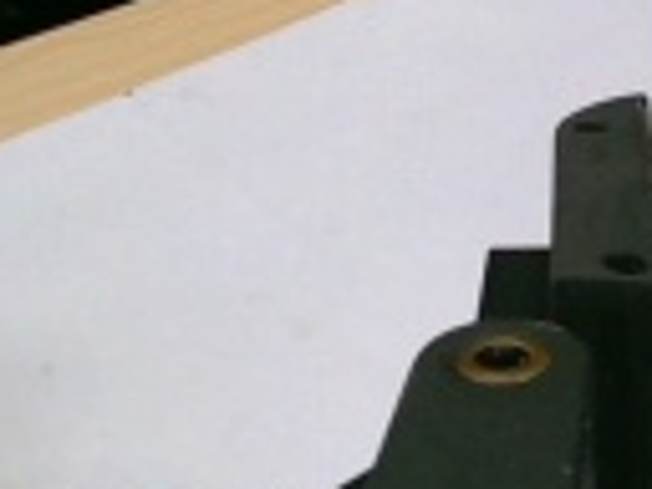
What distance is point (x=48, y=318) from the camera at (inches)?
12.9
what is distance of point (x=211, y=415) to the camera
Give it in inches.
11.5
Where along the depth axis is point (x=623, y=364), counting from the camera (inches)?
3.1
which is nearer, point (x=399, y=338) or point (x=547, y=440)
point (x=547, y=440)
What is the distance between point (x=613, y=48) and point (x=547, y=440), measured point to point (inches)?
14.3
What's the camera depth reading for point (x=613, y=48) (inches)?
15.9
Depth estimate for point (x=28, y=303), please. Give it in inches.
13.1
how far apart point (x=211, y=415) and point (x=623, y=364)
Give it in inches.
8.6
